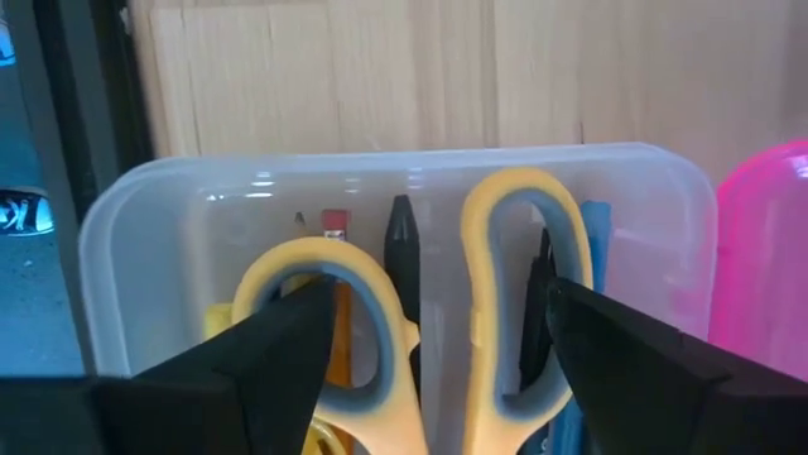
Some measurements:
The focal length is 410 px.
alignment offset from the gripper axis to the red eraser @ <333, 226> = Left 3 centimeters and up 2 centimeters.
the black pen @ <403, 253> horizontal side vs hand = Left.
pre-approach end effector alignment for the blue pen @ <595, 228> = Right 4 centimeters and up 2 centimeters.
viewer distance to the blue pen @ <595, 228> = 11 centimeters.
